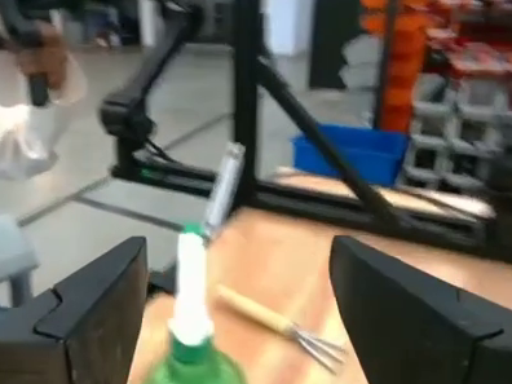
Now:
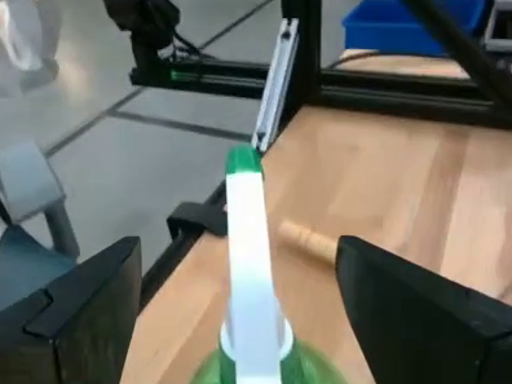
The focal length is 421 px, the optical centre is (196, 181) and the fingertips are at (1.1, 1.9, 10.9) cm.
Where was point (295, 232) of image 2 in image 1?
[229, 294]
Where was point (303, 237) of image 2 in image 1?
[234, 297]
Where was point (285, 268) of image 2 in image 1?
[219, 316]
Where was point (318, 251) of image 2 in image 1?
[244, 309]
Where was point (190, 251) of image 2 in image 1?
[152, 306]
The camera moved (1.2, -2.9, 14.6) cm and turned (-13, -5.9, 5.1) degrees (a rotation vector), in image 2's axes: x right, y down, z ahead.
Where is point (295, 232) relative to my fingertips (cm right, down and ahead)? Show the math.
In image 1: (229, 294)
Lens distortion: small
Without the rotation = (229, 294) rotated by (13, 5.9, -5.1) degrees = (277, 192)
Parallax in y = 192 - 232 = -40 px
Pixels from centre = 192 - 181 = 11 px
Depth = (focal length × move down - pixels from centre × move ahead) / parallax = (421 × (-2.9) - 11 × 14.6) / (-40) = (-1220.9 - 160.6) / (-40) = -1381.5 / (-40) = 34.5 cm
Right of the camera = (x - centre x) × depth / focal length = (295 - 196) × 34.5 / 421 = 8.1 cm
Down from the camera = (y - centre y) × depth / focal length = (232 - 181) × 34.5 / 421 = 4.2 cm
Offset = (right, down, depth) - fingertips = (8.1, 4.2, 34.5) - (1.1, 1.9, 10.9) = (7.0, 2.3, 23.6) cm
Between the fingers? no
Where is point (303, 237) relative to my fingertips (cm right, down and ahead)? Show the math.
In image 1: (234, 297)
Lens distortion: small
Without the rotation = (234, 297) rotated by (13, 5.9, -5.1) degrees = (282, 194)
Parallax in y = 194 - 237 = -43 px
Pixels from centre = 194 - 181 = 13 px
Depth = (focal length × move down - pixels from centre × move ahead) / parallax = (421 × (-2.9) - 13 × 14.6) / (-43) = (-1220.9 - 189.8) / (-43) = -1410.7 / (-43) = 32.8 cm
Right of the camera = (x - centre x) × depth / focal length = (303 - 196) × 32.8 / 421 = 8.3 cm
Down from the camera = (y - centre y) × depth / focal length = (237 - 181) × 32.8 / 421 = 4.4 cm
Offset = (right, down, depth) - fingertips = (8.3, 4.4, 32.8) - (1.1, 1.9, 10.9) = (7.2, 2.5, 21.9) cm
Between the fingers? no
